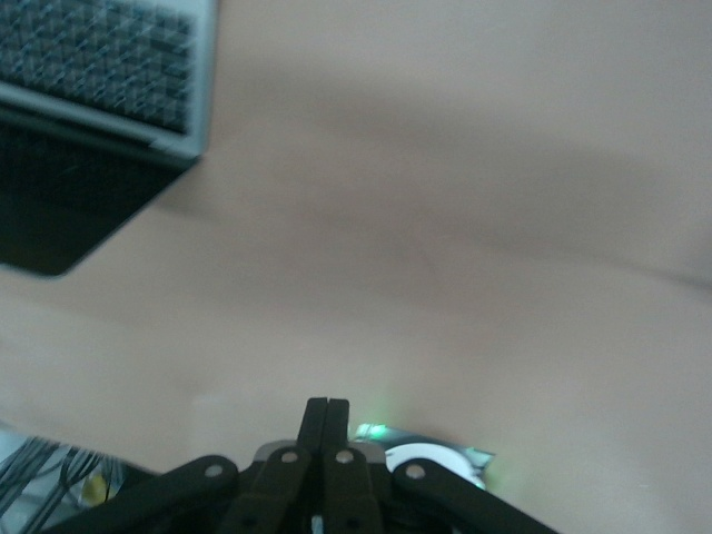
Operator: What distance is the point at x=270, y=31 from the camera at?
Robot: roughly 35.9 cm
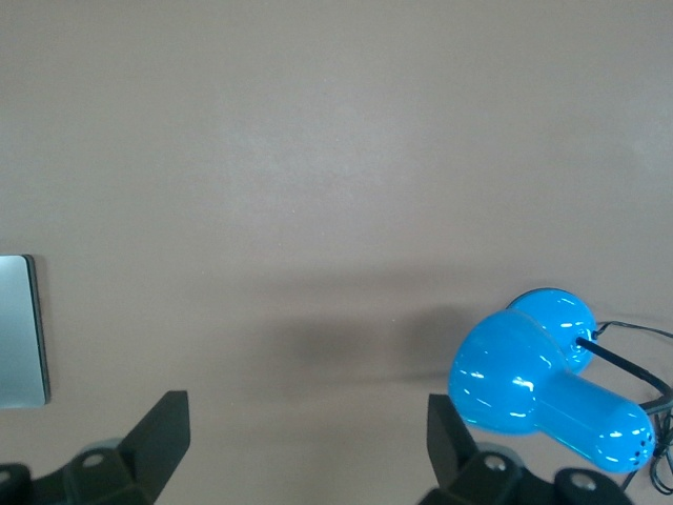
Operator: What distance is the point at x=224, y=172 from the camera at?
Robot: roughly 53.5 cm
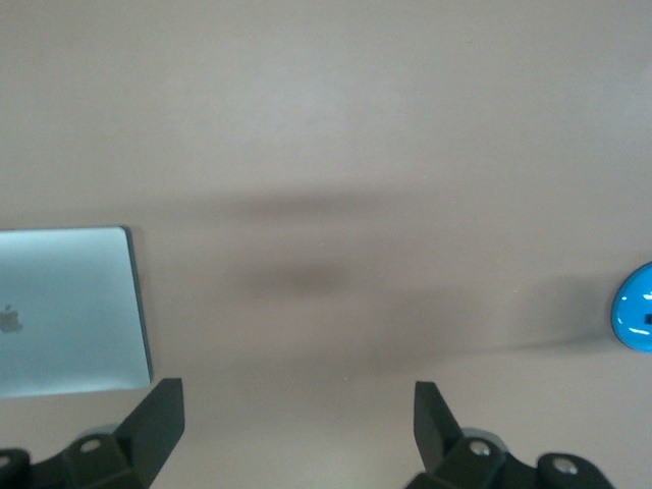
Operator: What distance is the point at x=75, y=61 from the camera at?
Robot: roughly 41.7 cm
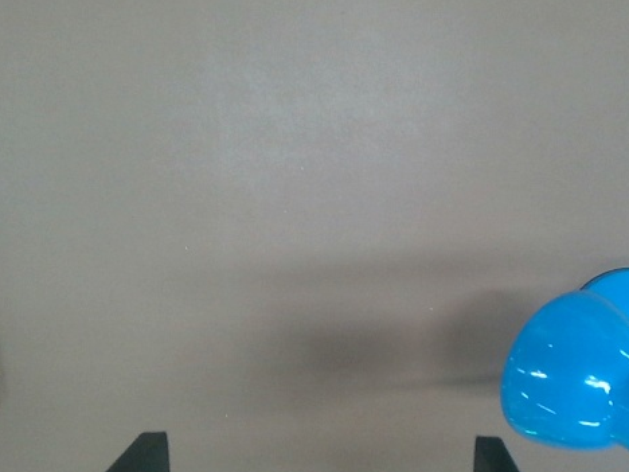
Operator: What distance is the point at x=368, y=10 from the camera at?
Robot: roughly 51.7 cm
